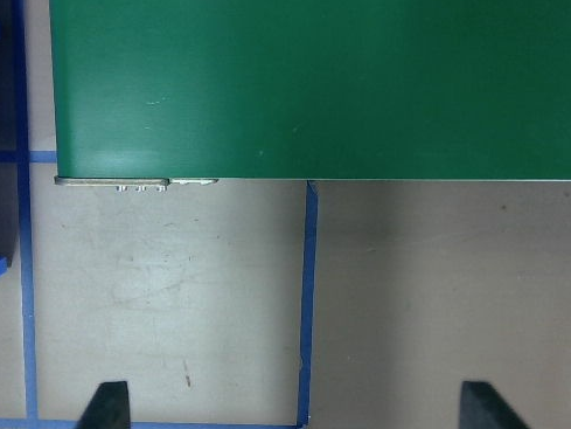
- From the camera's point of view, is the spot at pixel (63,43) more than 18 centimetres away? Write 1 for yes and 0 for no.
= 1
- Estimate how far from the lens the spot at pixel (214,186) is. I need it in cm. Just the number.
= 44.8
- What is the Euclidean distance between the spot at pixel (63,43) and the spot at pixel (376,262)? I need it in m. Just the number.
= 0.297
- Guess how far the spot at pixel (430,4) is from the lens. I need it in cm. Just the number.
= 36.7
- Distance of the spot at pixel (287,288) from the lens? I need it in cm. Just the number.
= 46.8
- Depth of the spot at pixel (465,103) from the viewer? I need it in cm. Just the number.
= 37.9
